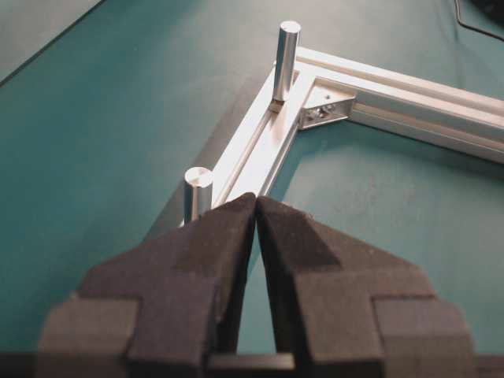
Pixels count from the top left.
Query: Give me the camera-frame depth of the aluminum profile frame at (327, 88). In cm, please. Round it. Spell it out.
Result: thirty-six centimetres
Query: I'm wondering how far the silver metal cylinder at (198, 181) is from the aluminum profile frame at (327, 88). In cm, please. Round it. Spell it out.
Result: eighteen centimetres
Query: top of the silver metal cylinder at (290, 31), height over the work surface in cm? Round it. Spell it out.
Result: eight centimetres
